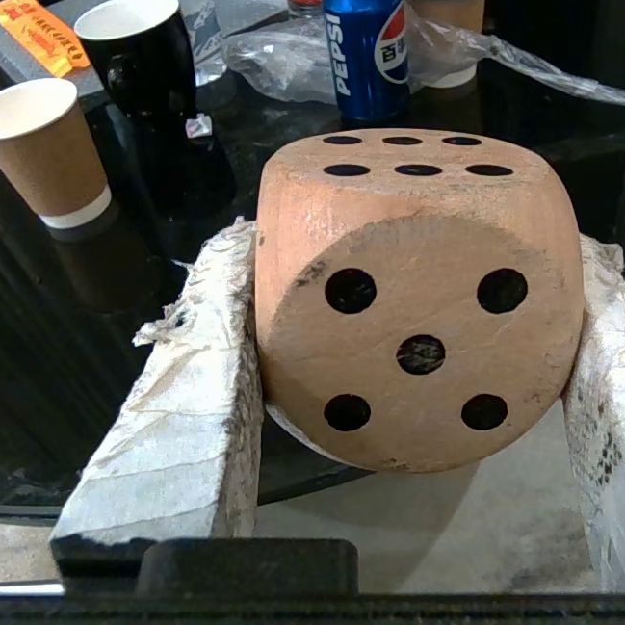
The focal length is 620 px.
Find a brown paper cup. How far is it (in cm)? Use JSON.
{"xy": [25, 122], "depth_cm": 44.2}
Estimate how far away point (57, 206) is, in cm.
48.9
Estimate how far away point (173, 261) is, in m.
0.463
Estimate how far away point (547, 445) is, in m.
0.792
